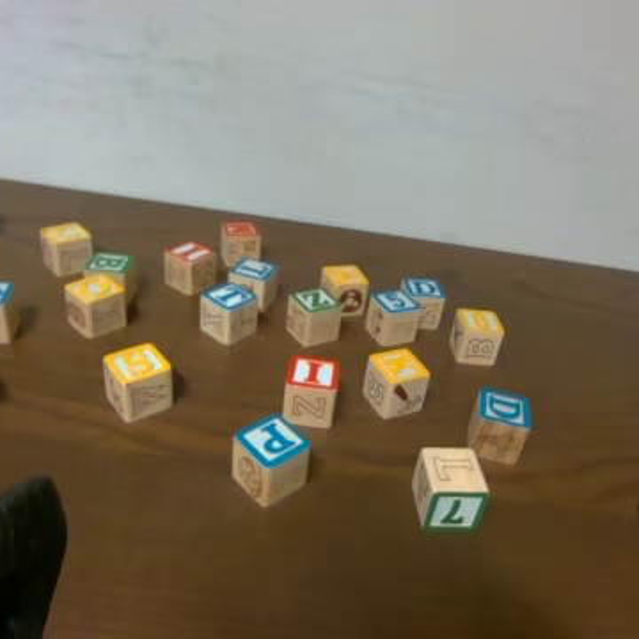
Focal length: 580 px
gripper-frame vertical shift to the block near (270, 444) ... Down by 11.0 centimetres
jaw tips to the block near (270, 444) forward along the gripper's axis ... 16.8 centimetres
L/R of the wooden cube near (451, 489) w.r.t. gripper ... Right
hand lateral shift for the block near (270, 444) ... Left by 4.1 centimetres
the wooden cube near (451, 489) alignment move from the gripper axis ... Right by 5.0 centimetres, down by 12.4 centimetres
